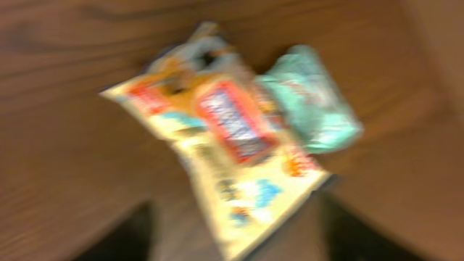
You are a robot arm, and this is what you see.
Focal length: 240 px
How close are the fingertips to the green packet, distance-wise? about 8.1 inches
